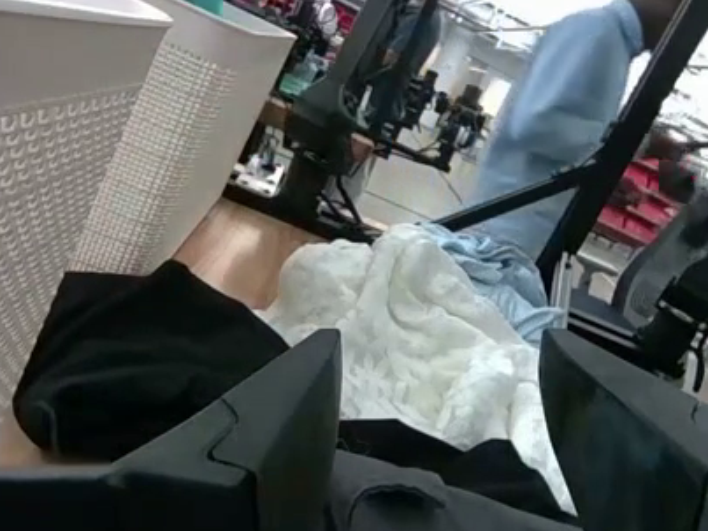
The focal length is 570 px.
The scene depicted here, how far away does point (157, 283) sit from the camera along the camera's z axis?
41.2 centimetres

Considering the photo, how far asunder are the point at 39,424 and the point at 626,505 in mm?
288

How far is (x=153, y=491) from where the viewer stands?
1.61 inches

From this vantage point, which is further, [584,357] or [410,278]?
[410,278]

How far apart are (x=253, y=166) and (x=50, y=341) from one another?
0.53 meters

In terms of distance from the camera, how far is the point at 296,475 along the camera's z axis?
75mm

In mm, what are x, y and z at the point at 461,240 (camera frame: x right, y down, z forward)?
(134, -32, 700)

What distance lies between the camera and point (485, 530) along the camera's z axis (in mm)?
231

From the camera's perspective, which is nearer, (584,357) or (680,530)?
(680,530)

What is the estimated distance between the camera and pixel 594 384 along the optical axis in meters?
0.08

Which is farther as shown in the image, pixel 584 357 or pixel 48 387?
pixel 48 387

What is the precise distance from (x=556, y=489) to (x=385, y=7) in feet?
1.87

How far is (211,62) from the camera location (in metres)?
0.36

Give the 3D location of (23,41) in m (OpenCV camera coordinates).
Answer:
(-0.064, -0.044, 0.114)

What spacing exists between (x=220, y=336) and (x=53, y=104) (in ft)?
0.87

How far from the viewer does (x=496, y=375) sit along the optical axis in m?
0.45

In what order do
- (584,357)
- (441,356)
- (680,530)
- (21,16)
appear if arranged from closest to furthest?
1. (680,530)
2. (584,357)
3. (21,16)
4. (441,356)

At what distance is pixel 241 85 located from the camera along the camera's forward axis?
0.41m

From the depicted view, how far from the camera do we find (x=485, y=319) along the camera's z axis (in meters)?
0.49

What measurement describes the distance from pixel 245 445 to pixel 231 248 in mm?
571

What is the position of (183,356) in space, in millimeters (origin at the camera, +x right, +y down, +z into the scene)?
(-100, 54, 346)

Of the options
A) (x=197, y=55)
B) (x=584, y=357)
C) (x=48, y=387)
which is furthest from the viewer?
(x=197, y=55)

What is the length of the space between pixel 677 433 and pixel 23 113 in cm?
14.1
